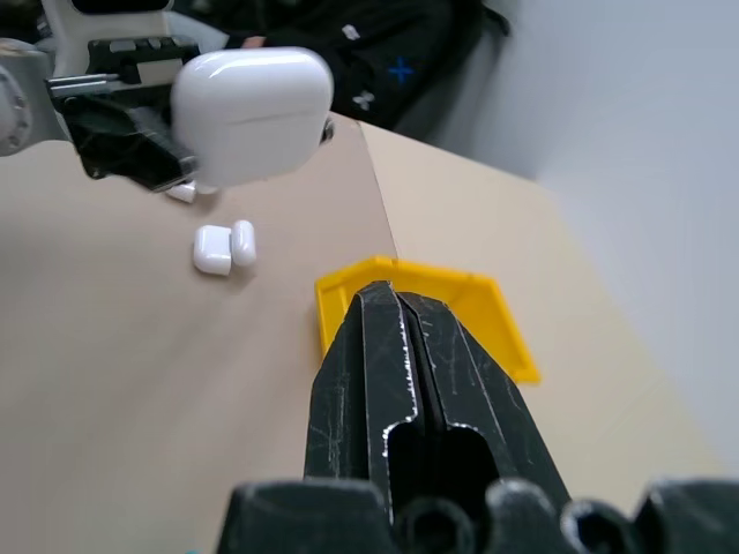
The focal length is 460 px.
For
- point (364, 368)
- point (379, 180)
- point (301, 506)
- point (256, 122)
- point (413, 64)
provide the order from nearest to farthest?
1. point (301, 506)
2. point (364, 368)
3. point (256, 122)
4. point (379, 180)
5. point (413, 64)

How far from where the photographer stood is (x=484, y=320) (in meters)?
0.413

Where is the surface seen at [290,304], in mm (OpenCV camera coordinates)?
(-63, 24, 397)

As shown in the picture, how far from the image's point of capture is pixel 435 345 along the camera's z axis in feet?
0.225

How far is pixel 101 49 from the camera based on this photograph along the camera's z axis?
0.590 feet

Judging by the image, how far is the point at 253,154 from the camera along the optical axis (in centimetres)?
14.4

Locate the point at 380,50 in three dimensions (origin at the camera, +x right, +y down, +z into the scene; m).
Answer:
(0.035, -0.462, 0.930)

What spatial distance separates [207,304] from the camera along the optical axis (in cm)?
36.1

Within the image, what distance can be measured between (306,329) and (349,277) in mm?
57

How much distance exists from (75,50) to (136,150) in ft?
0.277

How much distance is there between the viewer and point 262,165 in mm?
149

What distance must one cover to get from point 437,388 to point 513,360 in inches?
13.42

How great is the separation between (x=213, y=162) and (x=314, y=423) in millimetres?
102

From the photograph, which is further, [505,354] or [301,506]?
[505,354]

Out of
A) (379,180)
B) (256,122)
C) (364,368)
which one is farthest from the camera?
(379,180)

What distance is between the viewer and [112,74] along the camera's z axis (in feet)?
0.555

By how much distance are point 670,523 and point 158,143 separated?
0.147 metres

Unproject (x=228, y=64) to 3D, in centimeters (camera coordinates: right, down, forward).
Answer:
(-3.8, -5.9, 12.6)

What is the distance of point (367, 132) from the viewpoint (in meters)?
0.711

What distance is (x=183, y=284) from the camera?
0.362 metres

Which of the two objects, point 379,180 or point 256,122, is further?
point 379,180

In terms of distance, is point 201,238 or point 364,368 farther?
point 201,238

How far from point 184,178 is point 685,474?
23.38 inches
